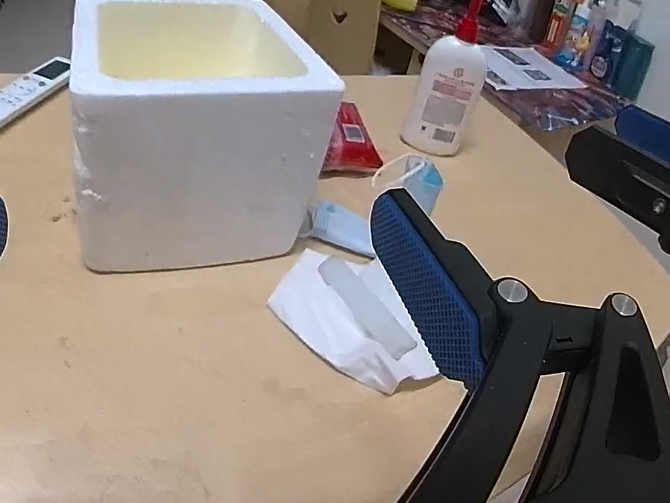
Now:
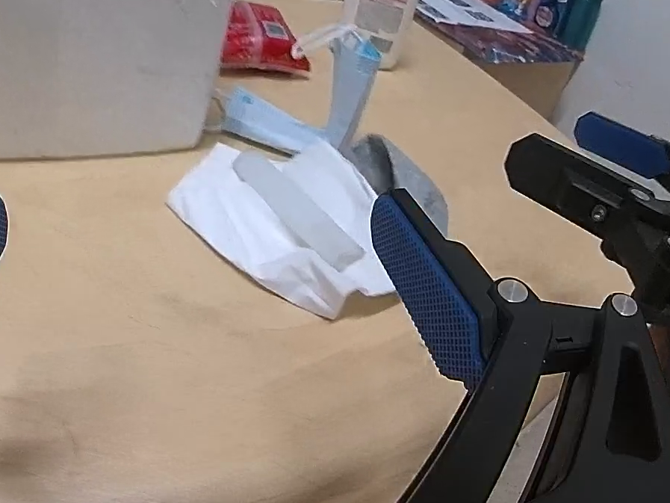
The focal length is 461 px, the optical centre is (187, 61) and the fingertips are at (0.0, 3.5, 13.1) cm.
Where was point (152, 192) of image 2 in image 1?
[255, 296]
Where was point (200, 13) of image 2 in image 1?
[301, 165]
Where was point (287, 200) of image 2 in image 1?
[362, 302]
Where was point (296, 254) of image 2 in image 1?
[366, 346]
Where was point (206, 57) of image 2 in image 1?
[303, 193]
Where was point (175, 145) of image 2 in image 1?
[273, 253]
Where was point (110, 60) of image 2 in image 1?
[227, 202]
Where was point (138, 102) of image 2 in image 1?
[247, 228]
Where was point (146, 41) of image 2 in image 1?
[256, 187]
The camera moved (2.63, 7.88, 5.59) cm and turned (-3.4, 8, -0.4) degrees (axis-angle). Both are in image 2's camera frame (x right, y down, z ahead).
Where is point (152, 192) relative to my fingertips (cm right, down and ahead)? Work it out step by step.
Same point in image 1: (255, 296)
Lens distortion: too large to triangulate
Estimated depth ≈ 26.9 cm
Right of the camera ≈ -2.1 cm
Down from the camera ≈ 7.9 cm
From the fingertips = (right, down, depth) - fingertips = (-2.1, 7.9, 26.9) - (0.0, 3.5, 13.1) = (-2.1, 4.4, 13.8) cm
Between the fingers? no
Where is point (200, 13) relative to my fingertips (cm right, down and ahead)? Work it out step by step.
Same point in image 1: (301, 165)
Lens distortion: small
With the camera's turn undone = (301, 165) rotated by (3.4, -8, 0.4) degrees = (233, 135)
Parallax in y = 135 - 13 = 122 px
Pixels from centre = 135 - 61 = 74 px
Depth = (focal length * move down - pixels from centre * move ahead) / parallax = (461 * 7.88 - 74 * 5.59) / 122 = (3632.68 - 413.66) / 122 = 3219.02 / 122 = 26.4 cm
Right of the camera = (x - centre x) * depth / focal length = (200 - 187) * 26.4 / 461 = 0.7 cm
Down from the camera = (y - centre y) * depth / focal length = (13 - 61) * 26.4 / 461 = -2.7 cm
From the fingertips = (right, down, depth) - fingertips = (0.7, -2.7, 26.4) - (0.0, 3.5, 13.1) = (0.7, -6.2, 13.3) cm
Between the fingers? no
